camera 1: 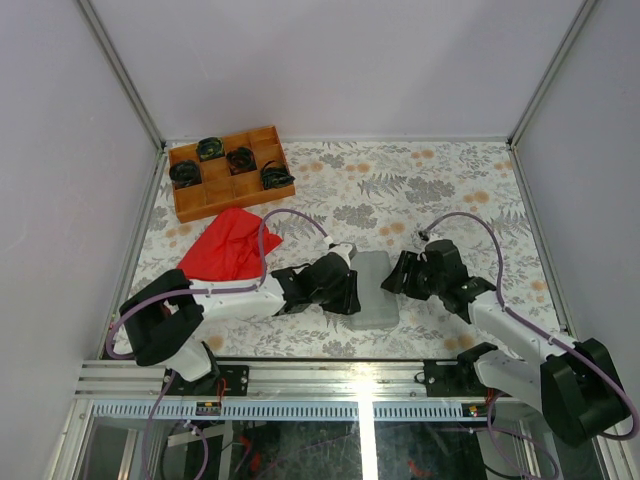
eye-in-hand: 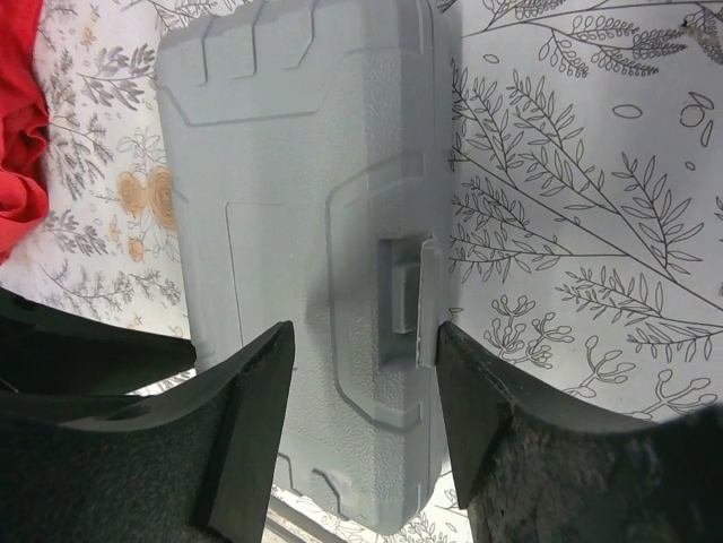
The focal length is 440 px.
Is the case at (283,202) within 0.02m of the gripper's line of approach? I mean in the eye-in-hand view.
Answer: Nope.
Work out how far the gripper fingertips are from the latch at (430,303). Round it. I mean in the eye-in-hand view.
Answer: 0.03m.
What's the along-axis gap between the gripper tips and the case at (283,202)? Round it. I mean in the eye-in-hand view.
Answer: 0.04m.
